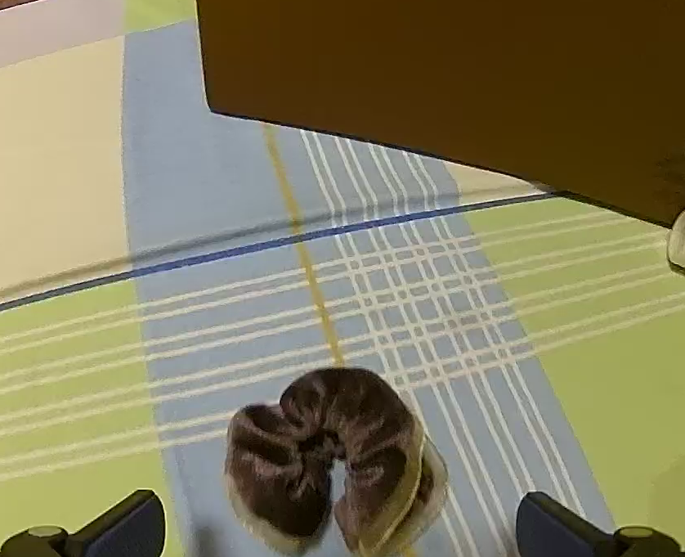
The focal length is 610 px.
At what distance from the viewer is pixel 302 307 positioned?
0.24m

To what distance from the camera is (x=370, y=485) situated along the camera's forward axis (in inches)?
6.49

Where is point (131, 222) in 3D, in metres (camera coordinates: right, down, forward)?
(-0.091, -0.026, 0.252)

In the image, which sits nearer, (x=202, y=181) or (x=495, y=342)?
(x=495, y=342)

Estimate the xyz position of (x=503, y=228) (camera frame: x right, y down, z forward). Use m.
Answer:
(0.072, -0.023, 0.268)

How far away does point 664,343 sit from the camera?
0.24m

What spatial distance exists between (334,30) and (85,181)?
13.0 centimetres

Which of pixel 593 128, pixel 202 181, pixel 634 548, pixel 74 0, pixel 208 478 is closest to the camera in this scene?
pixel 634 548

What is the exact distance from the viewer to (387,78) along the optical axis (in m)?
0.25

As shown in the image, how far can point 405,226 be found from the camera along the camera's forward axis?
10.32 inches

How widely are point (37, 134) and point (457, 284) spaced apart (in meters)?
0.22

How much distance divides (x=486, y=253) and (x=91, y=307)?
0.542ft

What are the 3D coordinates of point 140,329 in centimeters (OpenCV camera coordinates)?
(-7.8, 1.8, 22.5)

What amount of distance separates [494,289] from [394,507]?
0.12m

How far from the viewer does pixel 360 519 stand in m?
0.16

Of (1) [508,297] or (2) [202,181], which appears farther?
(2) [202,181]

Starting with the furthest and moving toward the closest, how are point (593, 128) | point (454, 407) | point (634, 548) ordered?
point (593, 128) → point (454, 407) → point (634, 548)

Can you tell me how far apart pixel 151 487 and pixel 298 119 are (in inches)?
7.03

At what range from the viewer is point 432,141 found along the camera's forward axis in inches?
10.89

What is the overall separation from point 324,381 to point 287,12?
151mm

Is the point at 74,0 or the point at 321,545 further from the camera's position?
the point at 74,0

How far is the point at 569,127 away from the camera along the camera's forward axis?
0.816 feet

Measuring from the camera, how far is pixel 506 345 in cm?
23.3
